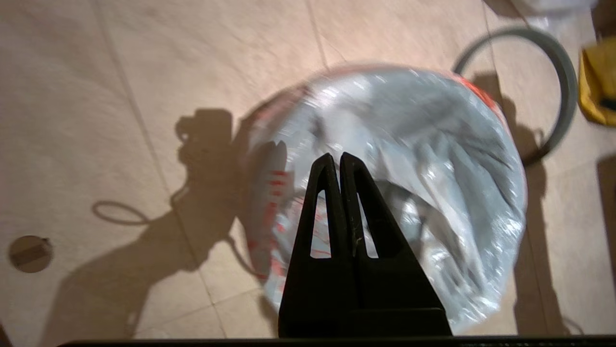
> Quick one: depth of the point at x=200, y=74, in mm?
496 mm
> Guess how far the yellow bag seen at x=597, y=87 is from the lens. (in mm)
549 mm
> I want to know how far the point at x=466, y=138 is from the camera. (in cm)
28 cm
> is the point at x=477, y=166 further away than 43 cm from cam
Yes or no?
No
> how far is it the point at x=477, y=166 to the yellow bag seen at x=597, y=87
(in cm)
47 cm
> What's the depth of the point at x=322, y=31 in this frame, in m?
0.51 m
